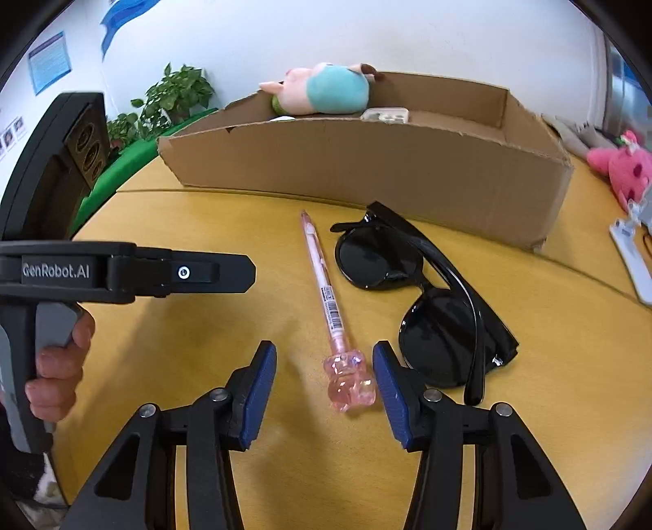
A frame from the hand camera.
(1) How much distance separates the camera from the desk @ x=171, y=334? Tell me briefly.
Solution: 6.3 inches or so.
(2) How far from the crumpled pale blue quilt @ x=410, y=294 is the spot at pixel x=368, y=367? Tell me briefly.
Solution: I can't see the crumpled pale blue quilt here.
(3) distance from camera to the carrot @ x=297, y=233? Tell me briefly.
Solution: I don't see a carrot.
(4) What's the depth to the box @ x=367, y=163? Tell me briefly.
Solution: The box @ x=367, y=163 sits about 6.4 inches away.
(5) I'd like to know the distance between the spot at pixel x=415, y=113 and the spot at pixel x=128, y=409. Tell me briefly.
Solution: It's about 22.1 inches.
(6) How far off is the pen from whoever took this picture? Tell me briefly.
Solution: Estimated at 6.0 inches.
